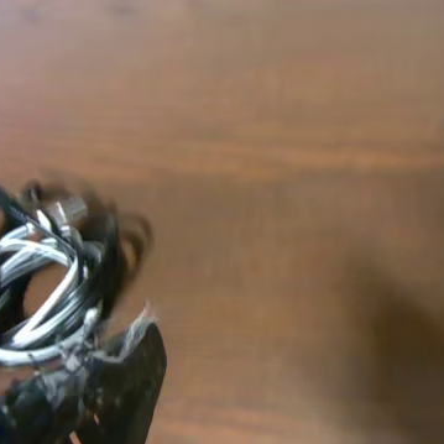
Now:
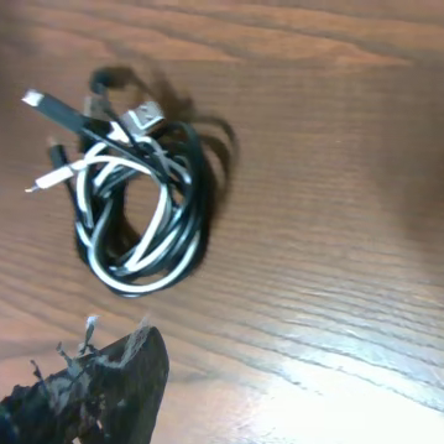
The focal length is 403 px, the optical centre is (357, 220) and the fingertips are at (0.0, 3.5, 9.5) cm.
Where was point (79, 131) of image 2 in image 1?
[6, 209]
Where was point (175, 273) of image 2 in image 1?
[71, 339]
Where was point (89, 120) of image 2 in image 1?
[17, 204]
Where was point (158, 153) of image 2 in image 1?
[76, 237]
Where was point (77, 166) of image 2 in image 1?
out of view
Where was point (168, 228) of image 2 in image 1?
[72, 295]
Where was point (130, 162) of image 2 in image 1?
[45, 246]
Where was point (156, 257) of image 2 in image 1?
[52, 323]
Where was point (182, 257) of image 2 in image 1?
[81, 324]
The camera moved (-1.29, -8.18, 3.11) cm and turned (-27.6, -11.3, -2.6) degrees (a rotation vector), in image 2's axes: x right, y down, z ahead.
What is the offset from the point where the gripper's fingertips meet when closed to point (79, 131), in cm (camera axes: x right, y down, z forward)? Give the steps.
In image 1: (6, 209)
Lens distortion: small
With the camera's turn undone = (6, 209) rotated by (27.6, 11.3, 2.6) degrees = (96, -3)
Parallax in y = -3 - 131 = -134 px
Pixels from centre = -3 - 220 = -223 px
Depth = (focal length × move down - pixels from centre × move ahead) / parallax = (403 × (-8.18) - (-223) × 3.11) / (-134) = (-3296.54 - (-693.53)) / (-134) = -2603.01 / (-134) = 19.4 cm
Right of the camera ≈ -13.5 cm
Down from the camera ≈ -4.4 cm
Offset = (right, down, depth) - fingertips = (-13.5, -4.4, 19.4) - (0.0, 3.5, 9.5) = (-13.5, -7.9, 9.9) cm
Would the fingertips close on that exact spot? no
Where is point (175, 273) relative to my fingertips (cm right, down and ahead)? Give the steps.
In image 1: (71, 339)
Lens distortion: small
With the camera's turn undone = (71, 339) rotated by (27.6, 11.3, 2.6) degrees = (180, 128)
Parallax in y = 128 - 273 = -145 px
Pixels from centre = 128 - 220 = -92 px
Depth = (focal length × move down - pixels from centre × move ahead) / parallax = (403 × (-8.18) - (-92) × 3.11) / (-145) = (-3296.54 - (-286.12)) / (-145) = -3010.42 / (-145) = 20.8 cm
Right of the camera = (x - centre x) × depth / focal length = (175 - 357) × 20.8 / 403 = -9.4 cm
Down from the camera = (y - centre y) × depth / focal length = (273 - 220) × 20.8 / 403 = 2.7 cm
Offset = (right, down, depth) - fingertips = (-9.4, 2.7, 20.8) - (0.0, 3.5, 9.5) = (-9.4, -0.8, 11.3) cm
Would the fingertips close on that exact spot? no
